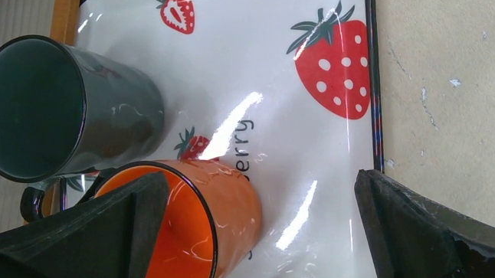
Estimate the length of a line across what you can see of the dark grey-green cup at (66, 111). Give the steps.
Real span ≈ 8.2 cm
Edges: (54, 40), (78, 172)
Span in pixels = √((78 - 54)² + (172 - 40)²) = 134 px
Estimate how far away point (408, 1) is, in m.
0.23
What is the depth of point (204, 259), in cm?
24.0
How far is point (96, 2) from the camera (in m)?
0.28
